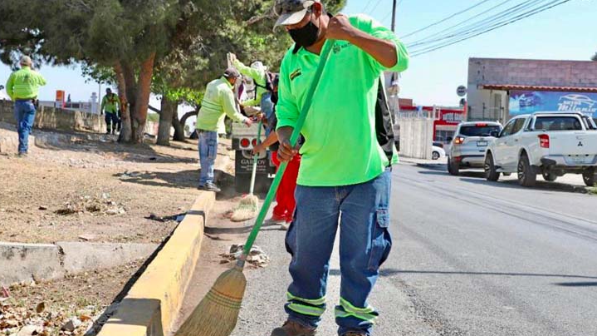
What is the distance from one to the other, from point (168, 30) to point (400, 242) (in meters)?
14.0

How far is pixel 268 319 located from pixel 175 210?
13.2ft

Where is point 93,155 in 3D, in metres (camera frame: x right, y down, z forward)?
(-4.72, -0.30, 16.44)

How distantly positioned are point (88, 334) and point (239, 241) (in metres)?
3.65

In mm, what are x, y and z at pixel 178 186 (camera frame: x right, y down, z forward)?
(-1979, 310, 11827)

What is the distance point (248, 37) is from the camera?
887 inches

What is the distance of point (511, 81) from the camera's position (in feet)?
137

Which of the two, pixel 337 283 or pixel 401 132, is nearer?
pixel 337 283

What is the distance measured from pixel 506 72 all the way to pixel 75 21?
2946cm

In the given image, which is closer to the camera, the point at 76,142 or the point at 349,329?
the point at 349,329

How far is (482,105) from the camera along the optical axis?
40.8 m

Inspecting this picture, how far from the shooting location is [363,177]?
3.86 meters

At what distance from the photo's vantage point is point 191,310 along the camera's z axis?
487 centimetres

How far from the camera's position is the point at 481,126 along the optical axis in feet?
77.4

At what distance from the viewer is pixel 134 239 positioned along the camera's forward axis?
6438 millimetres

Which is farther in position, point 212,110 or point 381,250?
point 212,110

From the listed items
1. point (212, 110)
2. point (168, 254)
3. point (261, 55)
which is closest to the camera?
point (168, 254)

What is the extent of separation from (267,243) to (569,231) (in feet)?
13.8

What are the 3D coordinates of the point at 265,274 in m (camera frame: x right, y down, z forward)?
(-0.28, 0.91, 6.08)

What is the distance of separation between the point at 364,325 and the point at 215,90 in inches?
290

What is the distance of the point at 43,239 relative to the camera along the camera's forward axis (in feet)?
18.8

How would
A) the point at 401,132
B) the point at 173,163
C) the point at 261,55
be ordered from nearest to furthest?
the point at 173,163
the point at 261,55
the point at 401,132

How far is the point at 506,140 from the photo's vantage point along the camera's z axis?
18838 mm
